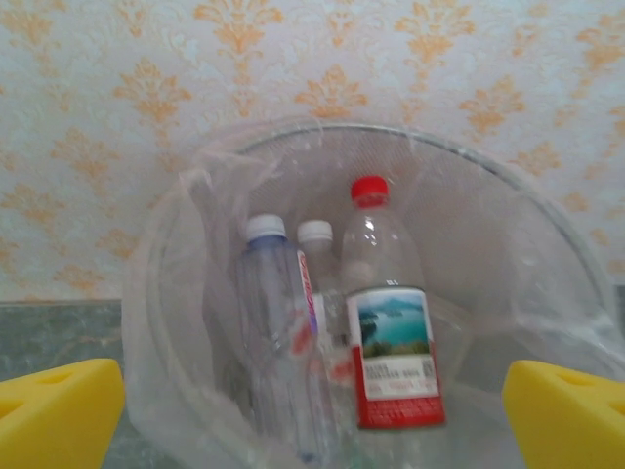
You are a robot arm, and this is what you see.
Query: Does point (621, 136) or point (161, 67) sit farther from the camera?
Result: Point (621, 136) is the more distant one.
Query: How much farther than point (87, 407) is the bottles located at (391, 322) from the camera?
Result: About 7.0 in.
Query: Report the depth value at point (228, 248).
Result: Depth: 10.8 in.
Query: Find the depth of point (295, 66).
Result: It's roughly 11.6 in from the lens.
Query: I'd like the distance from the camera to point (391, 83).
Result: Roughly 12.1 in.
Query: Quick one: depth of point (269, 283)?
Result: Somewhere near 12.1 in.
